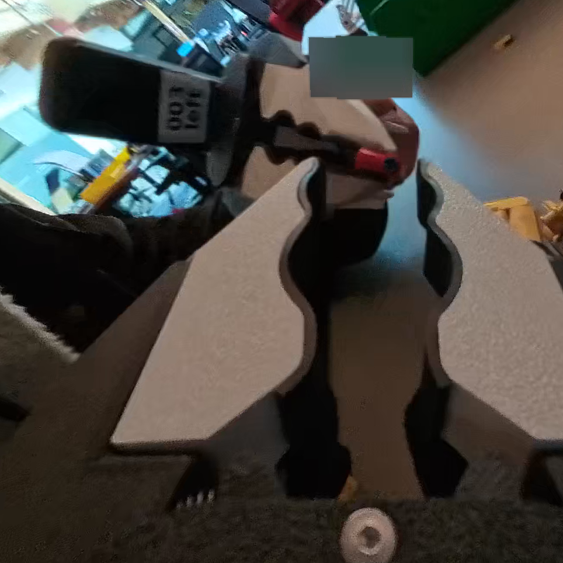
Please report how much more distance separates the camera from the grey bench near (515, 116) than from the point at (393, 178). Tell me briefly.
Roughly 7.5 inches.
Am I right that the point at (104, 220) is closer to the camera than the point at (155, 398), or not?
No
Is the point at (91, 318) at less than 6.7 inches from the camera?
No
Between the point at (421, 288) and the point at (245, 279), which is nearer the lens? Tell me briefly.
It's the point at (245, 279).
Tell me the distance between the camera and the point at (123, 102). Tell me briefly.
The camera is 9.7 inches from the point at (123, 102).
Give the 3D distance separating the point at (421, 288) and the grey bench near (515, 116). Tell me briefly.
That's roughly 6.7 inches.
